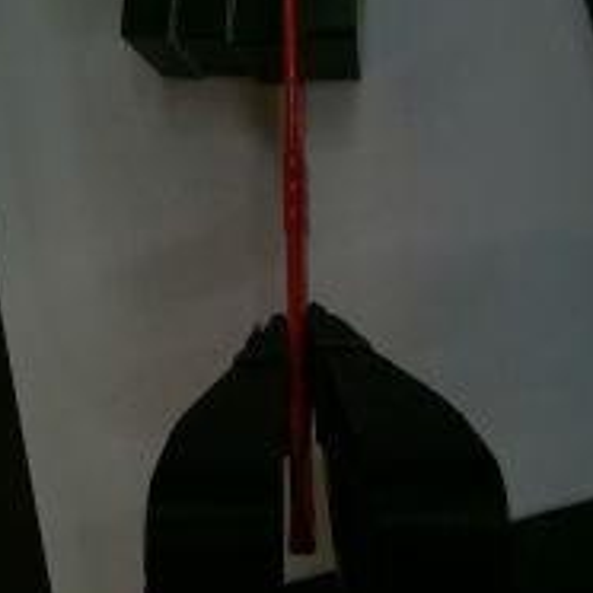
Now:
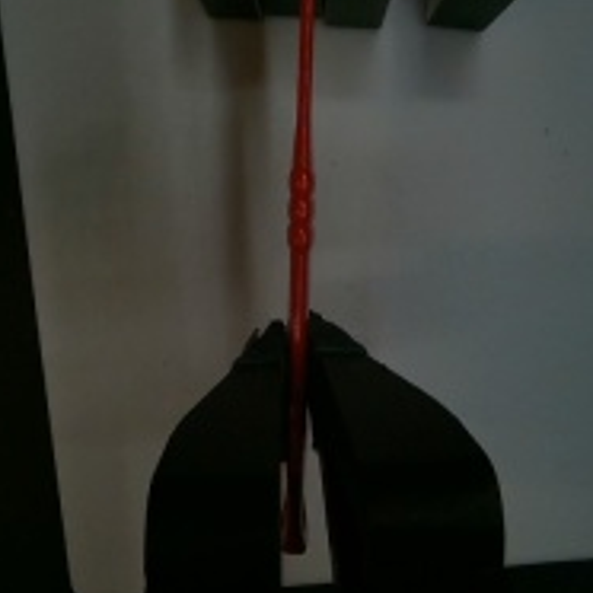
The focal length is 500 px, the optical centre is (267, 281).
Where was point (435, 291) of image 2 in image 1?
[320, 256]
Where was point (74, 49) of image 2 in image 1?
[20, 133]
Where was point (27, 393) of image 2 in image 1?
[4, 421]
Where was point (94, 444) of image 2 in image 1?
[56, 456]
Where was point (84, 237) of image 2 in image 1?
[37, 279]
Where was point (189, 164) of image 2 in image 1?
[109, 199]
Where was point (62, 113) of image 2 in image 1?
[15, 184]
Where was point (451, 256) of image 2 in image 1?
[329, 221]
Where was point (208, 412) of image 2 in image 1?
on the gripper
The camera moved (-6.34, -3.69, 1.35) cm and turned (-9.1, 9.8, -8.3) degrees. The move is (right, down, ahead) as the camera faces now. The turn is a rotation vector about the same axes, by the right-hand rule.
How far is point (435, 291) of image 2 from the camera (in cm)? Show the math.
Match in image 1: (320, 256)
Lens distortion: small
Corrected for the turn = (320, 256) rotated by (9.1, -9.8, 8.3) degrees = (244, 177)
Shift in x = 244 − 435 = -191 px
Pixels from centre = 244 − 267 = -23 px
Depth = (focal length × move right − pixels from centre × move ahead) / shift = (500 × (-6.34) − (-23) × 1.35) / (-191) = (-3170 − (-31.05)) / (-191) = -3138.95 / (-191) = 16.4 cm
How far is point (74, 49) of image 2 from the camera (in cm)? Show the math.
Match in image 1: (20, 133)
Lens distortion: small, but non-square pixels can throw off triangulation
Depth ≈ 16.5 cm
